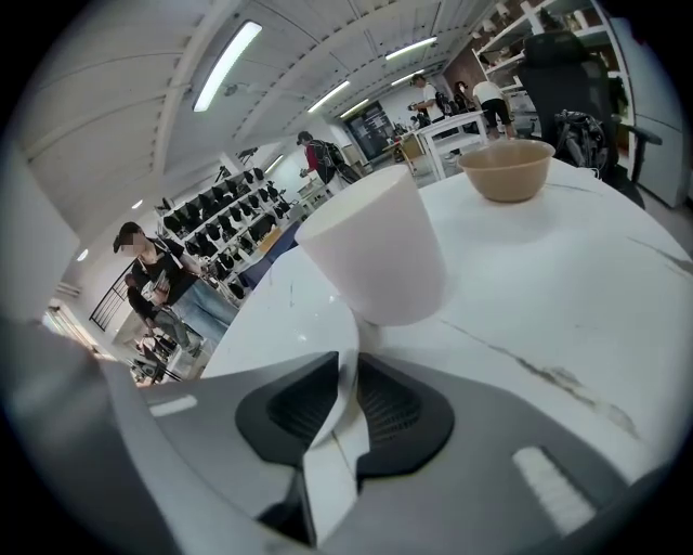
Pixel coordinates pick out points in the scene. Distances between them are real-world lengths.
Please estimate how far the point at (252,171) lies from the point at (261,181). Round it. Approximately 24 centimetres.
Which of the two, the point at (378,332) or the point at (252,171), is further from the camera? I think the point at (252,171).
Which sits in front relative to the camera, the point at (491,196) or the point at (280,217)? It's the point at (491,196).
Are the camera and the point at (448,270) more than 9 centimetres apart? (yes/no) Yes
